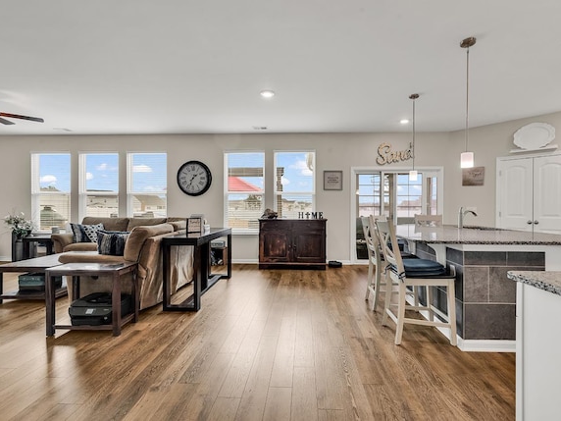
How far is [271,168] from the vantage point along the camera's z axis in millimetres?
6319

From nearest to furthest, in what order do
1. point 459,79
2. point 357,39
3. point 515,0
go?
point 515,0 < point 357,39 < point 459,79

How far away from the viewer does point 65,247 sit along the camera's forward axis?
4.84 meters

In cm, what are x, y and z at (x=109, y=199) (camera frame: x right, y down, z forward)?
(-357, -23, 663)

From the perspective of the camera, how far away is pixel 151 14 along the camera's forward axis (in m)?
2.40

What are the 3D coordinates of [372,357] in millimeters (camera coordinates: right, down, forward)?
(701, 1121, 2363)

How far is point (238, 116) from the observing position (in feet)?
16.6

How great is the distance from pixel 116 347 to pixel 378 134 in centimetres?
548

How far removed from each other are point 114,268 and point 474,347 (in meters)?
3.14

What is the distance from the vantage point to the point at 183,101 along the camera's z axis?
4.38 metres

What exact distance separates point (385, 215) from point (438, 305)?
126 inches

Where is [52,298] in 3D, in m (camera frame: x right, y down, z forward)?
(-2.03, 0.79, 2.85)

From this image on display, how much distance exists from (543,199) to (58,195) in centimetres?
902

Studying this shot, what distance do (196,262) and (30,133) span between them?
5.64 metres

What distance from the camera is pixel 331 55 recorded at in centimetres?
300

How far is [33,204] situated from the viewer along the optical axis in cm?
666

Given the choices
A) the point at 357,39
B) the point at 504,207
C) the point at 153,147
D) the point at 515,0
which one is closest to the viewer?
the point at 515,0

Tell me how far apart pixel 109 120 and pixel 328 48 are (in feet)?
13.8

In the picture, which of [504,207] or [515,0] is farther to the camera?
[504,207]

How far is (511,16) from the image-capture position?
234 cm

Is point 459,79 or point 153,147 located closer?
point 459,79

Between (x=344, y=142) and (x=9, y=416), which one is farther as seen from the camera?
(x=344, y=142)

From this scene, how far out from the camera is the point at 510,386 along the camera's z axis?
1964 mm
